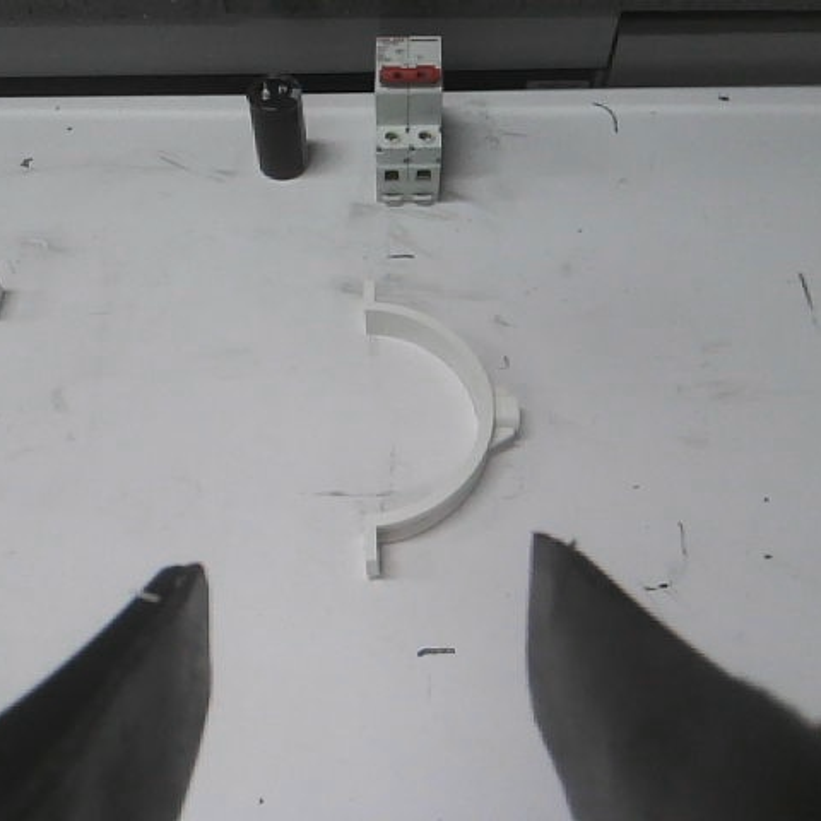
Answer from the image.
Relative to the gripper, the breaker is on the right.
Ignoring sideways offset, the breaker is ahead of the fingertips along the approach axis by 37.5cm.
